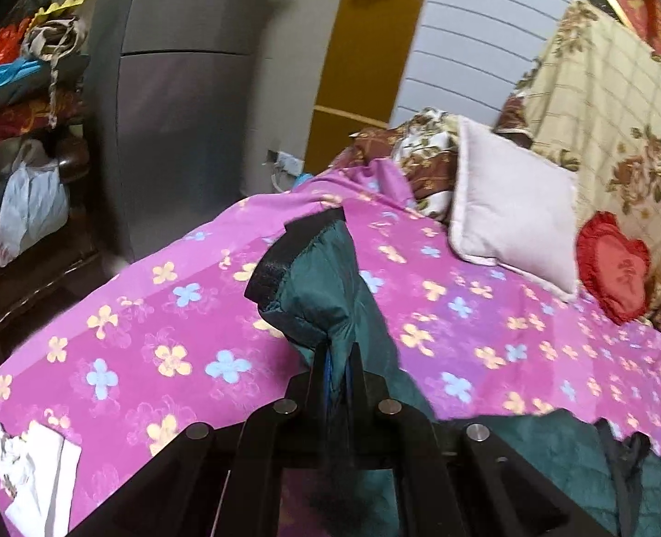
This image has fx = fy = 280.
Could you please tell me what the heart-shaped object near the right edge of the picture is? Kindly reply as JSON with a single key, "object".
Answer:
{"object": "red cushion with a ruffled edge"}
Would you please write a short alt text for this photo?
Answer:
A robot or hand-held gripper's view of a bedroom, with cushions and fabric items lying on a bed.
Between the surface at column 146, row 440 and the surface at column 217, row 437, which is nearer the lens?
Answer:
Looks like the surface at column 217, row 437.
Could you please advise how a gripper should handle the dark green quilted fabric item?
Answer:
Pinch a fold of the fabric firmly and lift it slowly, since it is soft and may drape or snag on things nearby.
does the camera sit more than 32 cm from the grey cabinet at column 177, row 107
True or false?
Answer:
True
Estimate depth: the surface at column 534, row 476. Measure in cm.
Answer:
It's 3.9 cm away.
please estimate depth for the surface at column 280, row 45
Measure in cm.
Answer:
Roughly 100.1 cm from the viewpoint.
